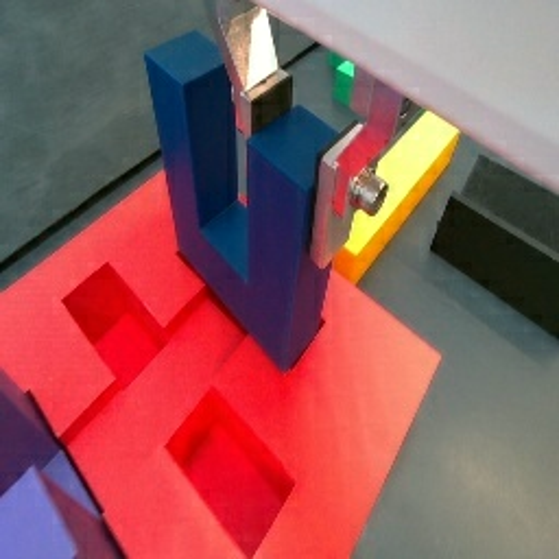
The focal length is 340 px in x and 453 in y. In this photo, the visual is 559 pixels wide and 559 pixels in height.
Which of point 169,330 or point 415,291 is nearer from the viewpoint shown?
point 169,330

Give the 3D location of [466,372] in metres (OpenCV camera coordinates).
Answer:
(0.146, 0.051, 0.256)

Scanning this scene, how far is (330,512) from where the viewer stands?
0.16 meters

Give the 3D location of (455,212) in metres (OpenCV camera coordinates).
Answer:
(0.152, -0.043, 0.284)

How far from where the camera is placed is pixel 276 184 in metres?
0.13

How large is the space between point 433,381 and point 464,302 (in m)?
0.07

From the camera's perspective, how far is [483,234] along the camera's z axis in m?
0.28

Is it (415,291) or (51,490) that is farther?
(415,291)

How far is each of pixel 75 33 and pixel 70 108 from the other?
5.6 cm

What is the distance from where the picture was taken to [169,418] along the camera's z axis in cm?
19.0

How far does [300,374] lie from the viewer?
0.636 feet

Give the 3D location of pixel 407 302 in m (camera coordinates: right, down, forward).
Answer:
(0.113, 0.013, 0.287)

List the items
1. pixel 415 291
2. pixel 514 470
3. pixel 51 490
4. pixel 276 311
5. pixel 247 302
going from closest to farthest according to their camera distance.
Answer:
1. pixel 51 490
2. pixel 276 311
3. pixel 247 302
4. pixel 514 470
5. pixel 415 291

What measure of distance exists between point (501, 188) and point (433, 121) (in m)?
0.09

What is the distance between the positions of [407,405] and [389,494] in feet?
0.19

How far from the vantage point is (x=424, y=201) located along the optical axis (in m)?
0.35

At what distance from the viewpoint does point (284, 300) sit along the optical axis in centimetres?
16.3

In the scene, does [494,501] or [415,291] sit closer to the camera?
[494,501]

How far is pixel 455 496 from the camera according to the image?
21.3cm

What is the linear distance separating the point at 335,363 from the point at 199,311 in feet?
0.30

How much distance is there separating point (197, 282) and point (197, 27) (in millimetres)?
290

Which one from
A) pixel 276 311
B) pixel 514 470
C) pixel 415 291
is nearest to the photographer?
pixel 276 311

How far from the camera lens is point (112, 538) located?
16.0cm
